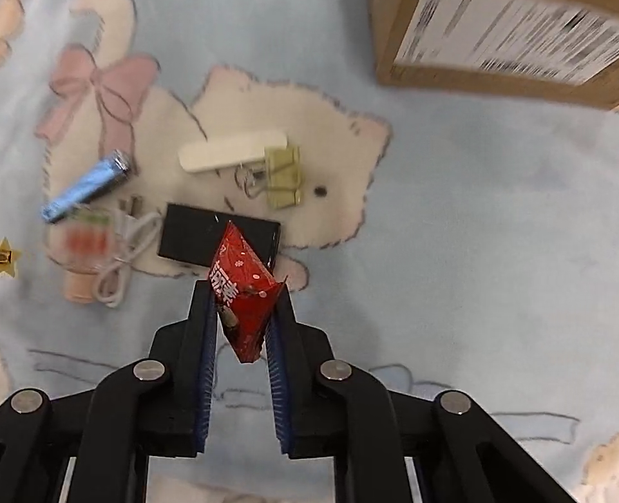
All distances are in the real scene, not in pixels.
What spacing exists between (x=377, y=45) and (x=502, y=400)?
230 mm

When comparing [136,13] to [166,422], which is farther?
[136,13]

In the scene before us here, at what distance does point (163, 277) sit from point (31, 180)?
0.124 m

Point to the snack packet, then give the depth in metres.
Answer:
(241, 301), 0.109 metres

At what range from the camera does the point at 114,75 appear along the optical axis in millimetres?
225

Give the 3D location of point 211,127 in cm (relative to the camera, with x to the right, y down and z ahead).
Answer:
(-5.8, -7.5, 22.6)

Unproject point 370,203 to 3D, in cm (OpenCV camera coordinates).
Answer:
(3.5, -2.6, 22.4)

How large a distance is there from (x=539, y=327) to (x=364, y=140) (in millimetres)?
165

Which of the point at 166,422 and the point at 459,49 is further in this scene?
the point at 459,49

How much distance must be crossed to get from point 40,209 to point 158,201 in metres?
0.092

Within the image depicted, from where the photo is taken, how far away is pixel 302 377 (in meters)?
0.084

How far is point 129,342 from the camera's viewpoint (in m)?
0.225

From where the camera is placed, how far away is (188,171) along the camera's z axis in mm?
222

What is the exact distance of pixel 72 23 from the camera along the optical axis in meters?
0.223

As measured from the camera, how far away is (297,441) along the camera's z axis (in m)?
0.072

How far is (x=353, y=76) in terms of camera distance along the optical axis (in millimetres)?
224

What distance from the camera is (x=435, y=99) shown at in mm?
223

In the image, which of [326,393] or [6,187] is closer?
[326,393]
